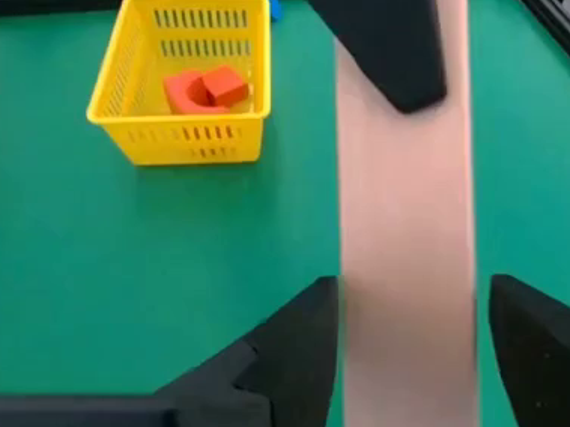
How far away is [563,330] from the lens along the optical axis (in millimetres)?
70

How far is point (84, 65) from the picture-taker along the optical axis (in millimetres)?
443

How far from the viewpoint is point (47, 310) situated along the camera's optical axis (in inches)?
12.10

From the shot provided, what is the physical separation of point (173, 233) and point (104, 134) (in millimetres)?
111

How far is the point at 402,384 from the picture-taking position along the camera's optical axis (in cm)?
10.1

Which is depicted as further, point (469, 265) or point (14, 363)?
point (14, 363)

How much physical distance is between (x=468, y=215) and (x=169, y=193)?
28.5cm

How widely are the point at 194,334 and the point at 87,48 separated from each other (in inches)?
11.59

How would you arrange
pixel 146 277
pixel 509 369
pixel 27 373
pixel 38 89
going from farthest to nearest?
pixel 38 89, pixel 146 277, pixel 27 373, pixel 509 369

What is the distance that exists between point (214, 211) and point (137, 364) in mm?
110

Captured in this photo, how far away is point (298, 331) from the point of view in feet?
0.251

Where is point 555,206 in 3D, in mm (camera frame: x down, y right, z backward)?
(-5, 203, -337)

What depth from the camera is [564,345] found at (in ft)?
0.216

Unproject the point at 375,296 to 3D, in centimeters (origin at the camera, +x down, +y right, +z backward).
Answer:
(1.8, 2.0, -10.3)

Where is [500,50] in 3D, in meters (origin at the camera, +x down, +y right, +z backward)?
(-0.162, 0.212, -0.452)

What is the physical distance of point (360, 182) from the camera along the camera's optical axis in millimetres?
105

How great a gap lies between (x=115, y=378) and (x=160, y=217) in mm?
109

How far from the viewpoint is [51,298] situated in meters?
0.313

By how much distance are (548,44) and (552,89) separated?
2.83 inches

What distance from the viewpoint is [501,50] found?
1.482 feet

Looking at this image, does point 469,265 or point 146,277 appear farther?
point 146,277

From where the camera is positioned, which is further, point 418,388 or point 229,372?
point 418,388

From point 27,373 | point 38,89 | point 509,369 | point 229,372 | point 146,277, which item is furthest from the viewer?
point 38,89
